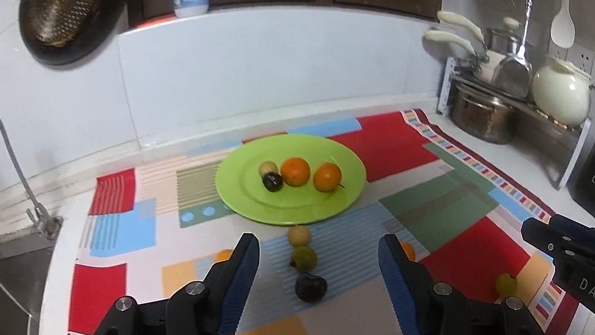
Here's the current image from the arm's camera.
- With the gripper fingers opening to 3cm, is the small orange fruit near [294, 171] too wide to fit between them? Yes or no?
= yes
- Assuming the small orange fruit near [294, 171] stays put, should the green fruit near [304, 258] be carried down or up in the picture to reach it?
= up
- In the wrist camera's frame, what's the left/right, up/down and forward/back translation from the green fruit near [304, 258] to the green plate near [241, 188]? Give it in centimetres.
= left by 9.4, up by 6.3, forward by 10.4
